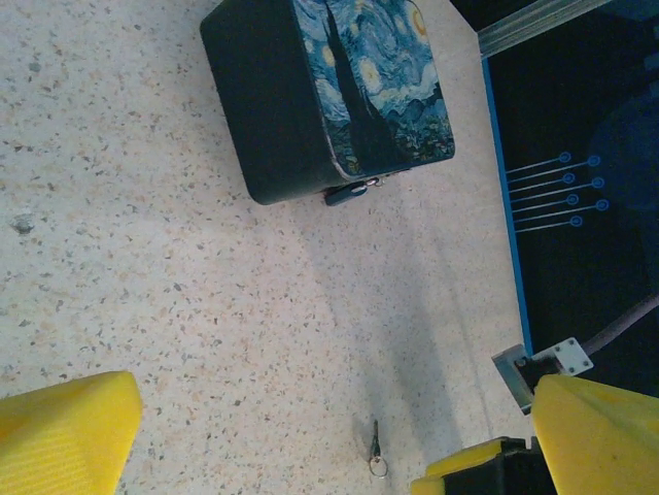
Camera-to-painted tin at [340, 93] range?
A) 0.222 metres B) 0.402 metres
A
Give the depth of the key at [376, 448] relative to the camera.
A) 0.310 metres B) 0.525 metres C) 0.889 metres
A
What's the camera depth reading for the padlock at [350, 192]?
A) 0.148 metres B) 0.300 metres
B
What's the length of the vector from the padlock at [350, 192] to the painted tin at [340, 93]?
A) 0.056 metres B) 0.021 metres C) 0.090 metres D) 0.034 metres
C
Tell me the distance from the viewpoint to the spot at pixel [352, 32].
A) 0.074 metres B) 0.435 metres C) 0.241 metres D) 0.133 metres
C
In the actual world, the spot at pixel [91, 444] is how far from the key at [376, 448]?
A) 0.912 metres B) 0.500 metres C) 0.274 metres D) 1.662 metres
C
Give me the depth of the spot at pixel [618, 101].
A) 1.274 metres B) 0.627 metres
B
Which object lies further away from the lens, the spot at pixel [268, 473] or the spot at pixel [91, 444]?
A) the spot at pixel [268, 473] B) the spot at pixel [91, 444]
A
